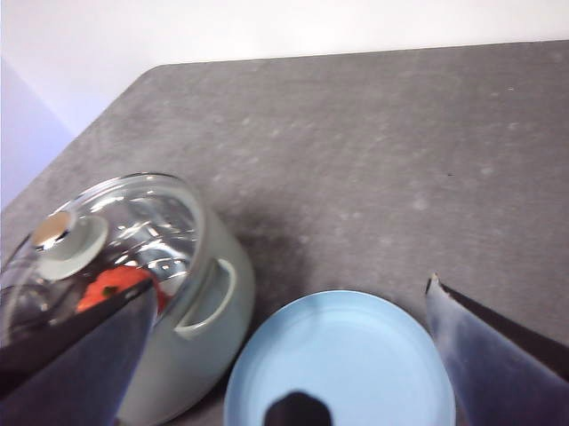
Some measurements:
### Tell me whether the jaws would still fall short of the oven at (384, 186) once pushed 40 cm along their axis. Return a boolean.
no oven in view

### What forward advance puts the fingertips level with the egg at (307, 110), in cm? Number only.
no egg in view

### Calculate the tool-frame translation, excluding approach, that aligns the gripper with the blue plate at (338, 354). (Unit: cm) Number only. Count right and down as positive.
(4.6, 20.1)

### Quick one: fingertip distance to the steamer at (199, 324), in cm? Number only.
21.4

